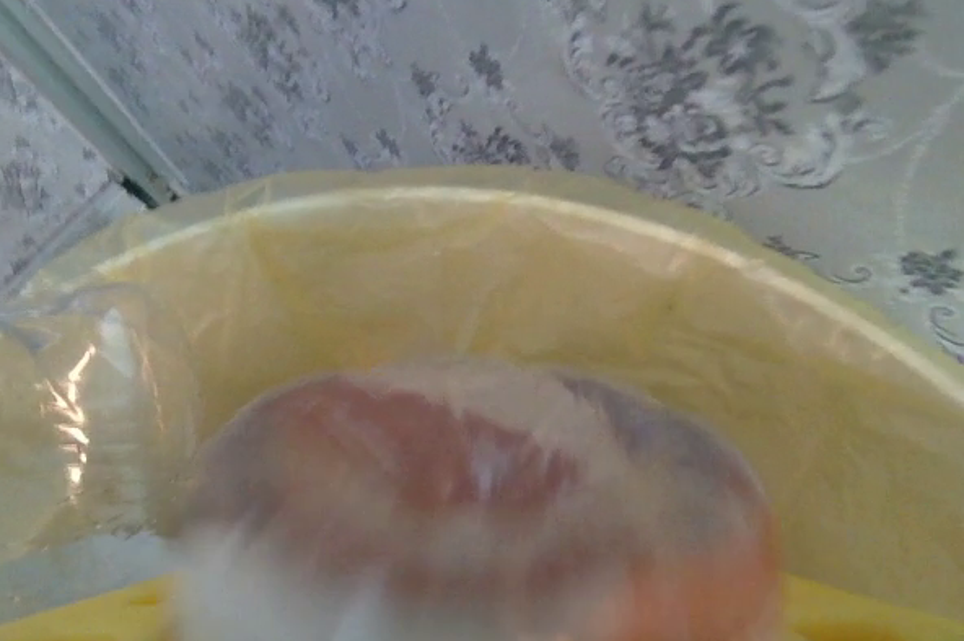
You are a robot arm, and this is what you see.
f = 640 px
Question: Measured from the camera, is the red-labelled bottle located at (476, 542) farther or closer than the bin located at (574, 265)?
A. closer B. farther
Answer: A

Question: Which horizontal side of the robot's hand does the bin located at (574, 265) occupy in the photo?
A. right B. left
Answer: A

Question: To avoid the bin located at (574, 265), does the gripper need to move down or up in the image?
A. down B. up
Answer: A

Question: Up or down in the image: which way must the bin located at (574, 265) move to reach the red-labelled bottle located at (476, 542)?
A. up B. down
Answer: B

